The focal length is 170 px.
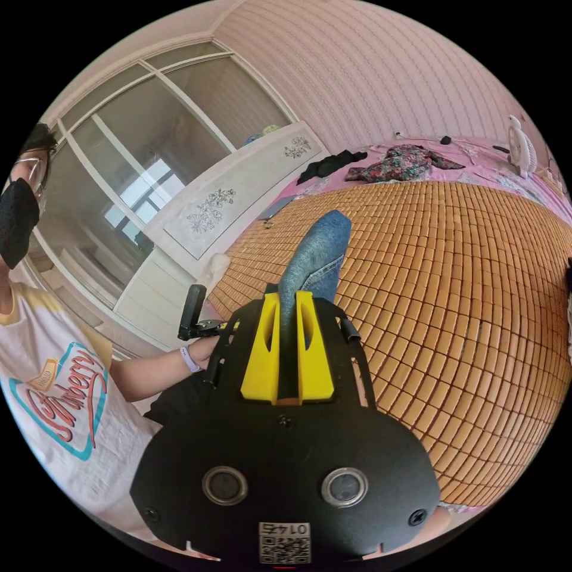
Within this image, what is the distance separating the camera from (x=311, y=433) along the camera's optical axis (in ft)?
0.132

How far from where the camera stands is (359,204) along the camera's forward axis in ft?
1.853

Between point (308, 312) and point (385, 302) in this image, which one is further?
point (385, 302)

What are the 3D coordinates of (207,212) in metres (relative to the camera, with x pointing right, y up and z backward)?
(-0.560, 0.559, -1.026)

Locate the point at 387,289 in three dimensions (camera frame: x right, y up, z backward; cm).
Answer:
(20.6, 0.5, -30.6)

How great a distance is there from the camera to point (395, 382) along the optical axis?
0.206 metres

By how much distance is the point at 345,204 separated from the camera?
0.617 meters

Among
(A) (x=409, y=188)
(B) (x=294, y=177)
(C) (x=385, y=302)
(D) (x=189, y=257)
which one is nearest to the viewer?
(C) (x=385, y=302)

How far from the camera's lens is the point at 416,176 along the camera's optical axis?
470mm

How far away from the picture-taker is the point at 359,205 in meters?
0.559

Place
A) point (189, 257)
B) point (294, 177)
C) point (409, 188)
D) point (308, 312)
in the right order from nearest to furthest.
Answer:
1. point (308, 312)
2. point (409, 188)
3. point (189, 257)
4. point (294, 177)

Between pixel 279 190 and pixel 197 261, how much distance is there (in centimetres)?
88.2

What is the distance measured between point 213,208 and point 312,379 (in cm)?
128.1

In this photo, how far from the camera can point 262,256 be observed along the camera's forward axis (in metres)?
0.728

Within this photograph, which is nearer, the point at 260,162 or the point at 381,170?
the point at 381,170

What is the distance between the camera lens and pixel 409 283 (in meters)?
0.286

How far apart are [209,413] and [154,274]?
4.624ft

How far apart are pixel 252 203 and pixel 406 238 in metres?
1.153

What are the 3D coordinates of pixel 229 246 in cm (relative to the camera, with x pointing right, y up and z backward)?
(-42.6, 33.4, -116.2)

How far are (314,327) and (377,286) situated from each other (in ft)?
0.981

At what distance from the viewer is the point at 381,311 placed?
290 mm

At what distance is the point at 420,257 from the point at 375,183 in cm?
52.1

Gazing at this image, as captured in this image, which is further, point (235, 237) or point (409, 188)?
point (235, 237)
